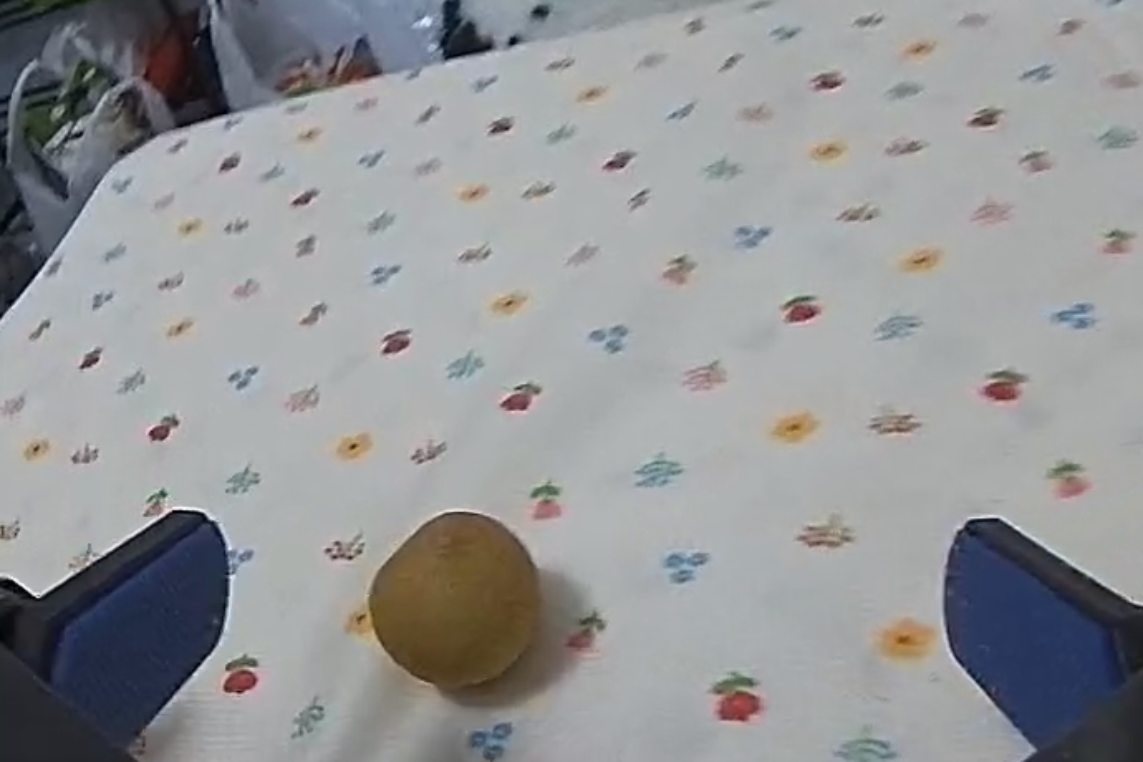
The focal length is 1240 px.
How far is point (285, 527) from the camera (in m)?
0.229
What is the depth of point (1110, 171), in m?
0.243
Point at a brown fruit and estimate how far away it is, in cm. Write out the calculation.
Pixel: (456, 600)
Opposite edges: (400, 544), (515, 659)
Size in the image = √((515 - 400)² + (659 - 544)²) = 163 px
Real size ≈ 2.5 cm
Distance = focal length · real size / size in the image = 1240 · 2.5 / 163 = 19.0 cm
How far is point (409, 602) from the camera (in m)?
0.180
